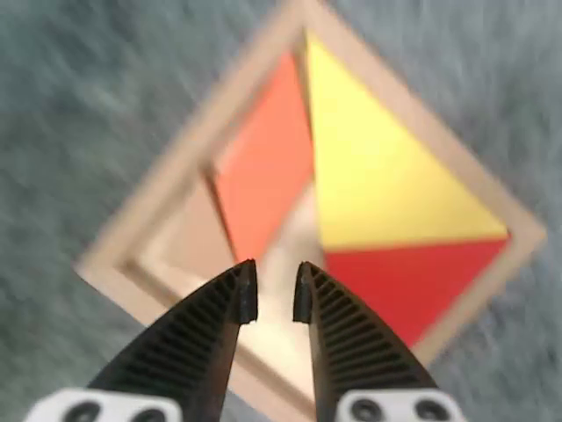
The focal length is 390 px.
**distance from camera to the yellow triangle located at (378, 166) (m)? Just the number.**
0.138

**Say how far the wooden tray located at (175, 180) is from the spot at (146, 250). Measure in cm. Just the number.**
2.9

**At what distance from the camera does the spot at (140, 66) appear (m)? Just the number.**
0.133

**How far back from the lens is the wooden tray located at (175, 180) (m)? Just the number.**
0.134

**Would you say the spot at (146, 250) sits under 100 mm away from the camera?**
nope

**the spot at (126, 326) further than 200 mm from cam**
nope

